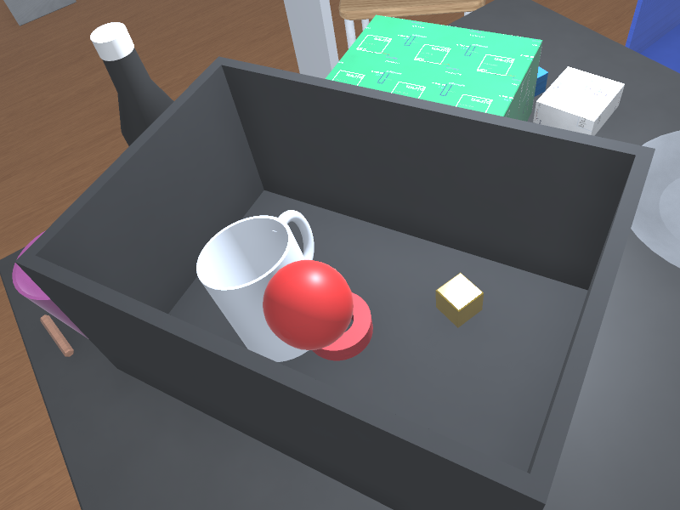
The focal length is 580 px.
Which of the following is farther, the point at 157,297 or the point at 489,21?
the point at 489,21

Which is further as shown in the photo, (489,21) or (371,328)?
(489,21)

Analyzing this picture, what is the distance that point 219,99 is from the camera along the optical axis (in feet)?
1.814

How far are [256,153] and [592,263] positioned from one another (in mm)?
349

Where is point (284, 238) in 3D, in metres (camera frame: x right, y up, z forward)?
(-0.048, 0.014, 0.500)

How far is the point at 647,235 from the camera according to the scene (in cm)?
54.3

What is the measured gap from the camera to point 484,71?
59.9 cm

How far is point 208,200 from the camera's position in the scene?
584 mm

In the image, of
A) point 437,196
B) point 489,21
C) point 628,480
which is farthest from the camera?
point 489,21

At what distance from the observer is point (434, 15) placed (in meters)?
2.509

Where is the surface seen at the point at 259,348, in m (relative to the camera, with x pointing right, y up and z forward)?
(-0.068, -0.080, 0.497)

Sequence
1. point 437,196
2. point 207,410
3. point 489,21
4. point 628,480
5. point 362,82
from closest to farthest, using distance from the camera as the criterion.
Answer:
point 628,480, point 207,410, point 437,196, point 362,82, point 489,21

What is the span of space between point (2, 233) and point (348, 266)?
1886mm

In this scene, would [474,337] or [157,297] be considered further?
[157,297]

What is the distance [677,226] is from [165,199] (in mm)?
484

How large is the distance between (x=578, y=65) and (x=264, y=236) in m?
0.483

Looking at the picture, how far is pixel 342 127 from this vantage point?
525mm

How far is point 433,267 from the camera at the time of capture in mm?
573

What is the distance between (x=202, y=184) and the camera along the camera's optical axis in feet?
1.864

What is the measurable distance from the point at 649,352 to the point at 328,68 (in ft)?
4.975

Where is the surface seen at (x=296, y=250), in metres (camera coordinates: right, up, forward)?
(-0.035, 0.004, 0.467)

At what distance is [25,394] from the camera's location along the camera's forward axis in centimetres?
163.3

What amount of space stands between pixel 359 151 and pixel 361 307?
0.471 ft
